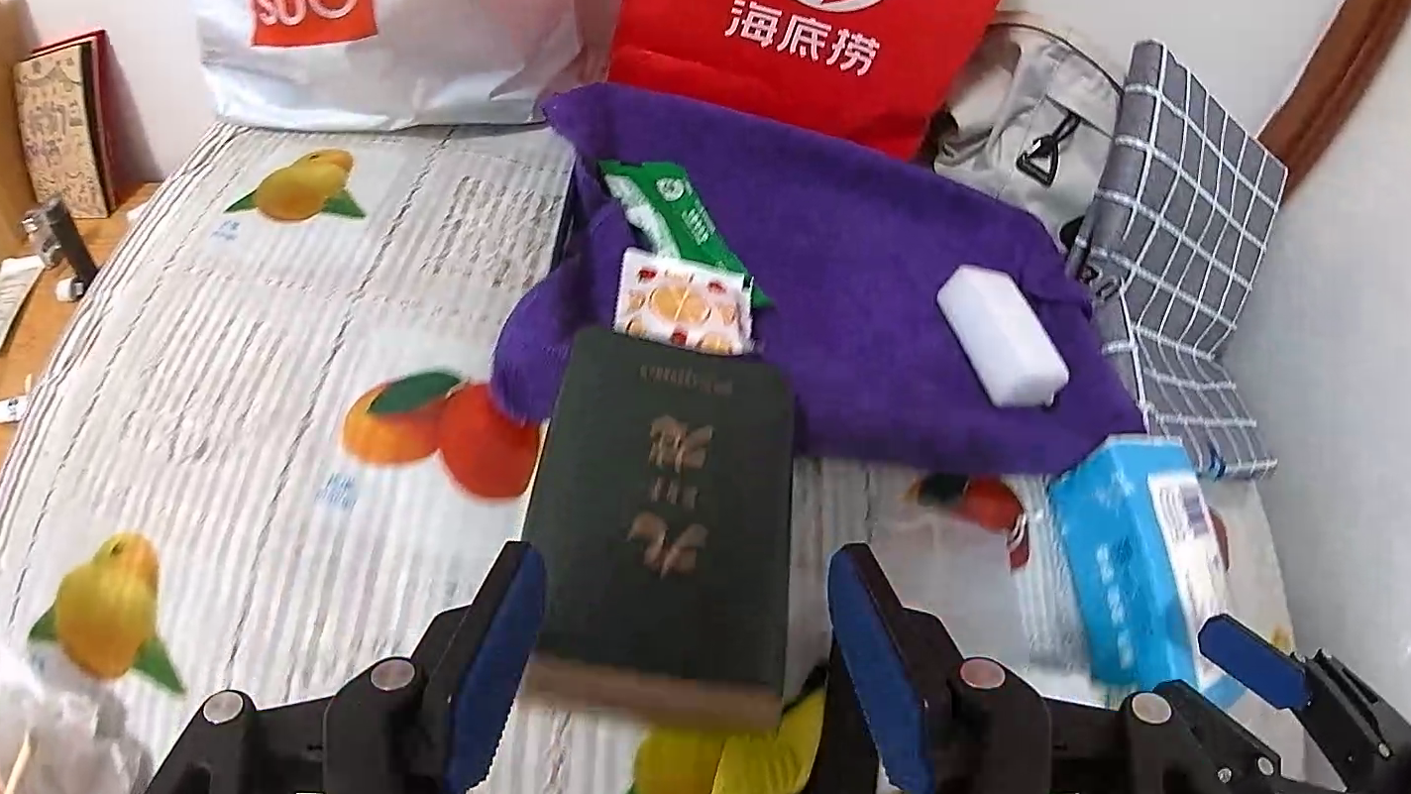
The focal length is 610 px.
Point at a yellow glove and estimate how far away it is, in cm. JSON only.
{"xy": [747, 781], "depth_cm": 16.8}
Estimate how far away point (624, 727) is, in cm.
18.9
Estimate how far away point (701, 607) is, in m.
0.157
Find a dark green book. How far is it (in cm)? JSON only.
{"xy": [667, 515], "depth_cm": 16.9}
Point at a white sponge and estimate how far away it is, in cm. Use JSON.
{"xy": [1002, 346], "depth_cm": 29.7}
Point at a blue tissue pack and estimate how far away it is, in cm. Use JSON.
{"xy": [1141, 555], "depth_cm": 22.2}
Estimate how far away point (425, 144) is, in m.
0.316
